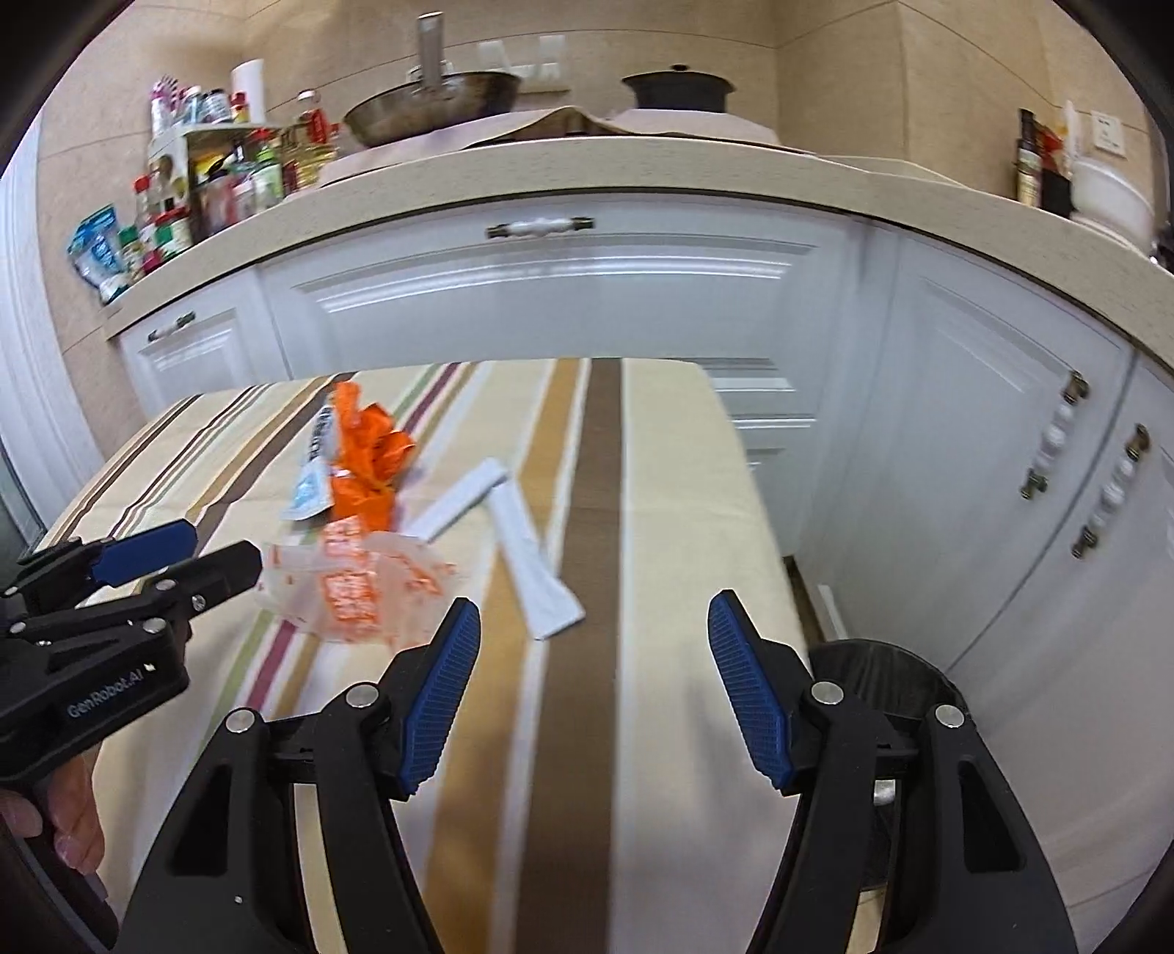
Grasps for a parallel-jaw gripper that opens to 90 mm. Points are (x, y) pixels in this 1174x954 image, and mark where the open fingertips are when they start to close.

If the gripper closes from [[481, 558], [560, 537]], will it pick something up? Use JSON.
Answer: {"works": true}

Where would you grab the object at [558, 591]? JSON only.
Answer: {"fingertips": [[485, 567], [560, 541]]}

